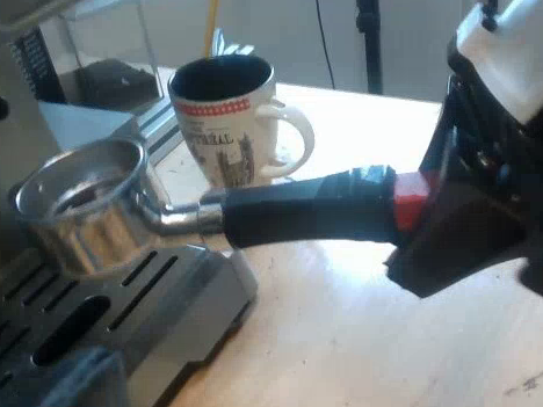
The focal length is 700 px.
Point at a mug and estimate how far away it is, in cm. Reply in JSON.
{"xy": [230, 124], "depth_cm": 50.6}
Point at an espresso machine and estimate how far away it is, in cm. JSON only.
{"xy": [62, 327], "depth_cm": 39.3}
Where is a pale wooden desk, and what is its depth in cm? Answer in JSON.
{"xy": [386, 373], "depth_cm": 41.8}
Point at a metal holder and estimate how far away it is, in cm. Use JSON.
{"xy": [295, 211], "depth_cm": 29.0}
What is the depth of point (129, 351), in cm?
37.8
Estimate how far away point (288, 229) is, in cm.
29.4
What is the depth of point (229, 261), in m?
0.451
